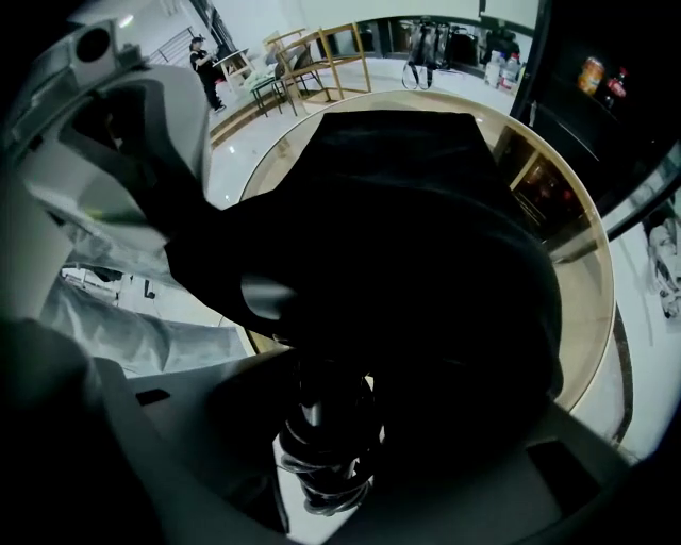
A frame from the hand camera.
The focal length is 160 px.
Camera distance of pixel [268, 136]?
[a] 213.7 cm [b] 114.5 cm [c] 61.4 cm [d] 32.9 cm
b
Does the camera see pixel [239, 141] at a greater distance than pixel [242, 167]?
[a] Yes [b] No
a
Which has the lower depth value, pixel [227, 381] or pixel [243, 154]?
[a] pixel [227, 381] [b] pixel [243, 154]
a
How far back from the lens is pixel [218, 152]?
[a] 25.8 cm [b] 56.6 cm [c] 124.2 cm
c
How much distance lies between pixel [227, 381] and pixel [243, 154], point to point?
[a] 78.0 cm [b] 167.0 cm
b
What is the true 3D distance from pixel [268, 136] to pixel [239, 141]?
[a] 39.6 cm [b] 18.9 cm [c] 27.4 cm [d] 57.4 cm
a
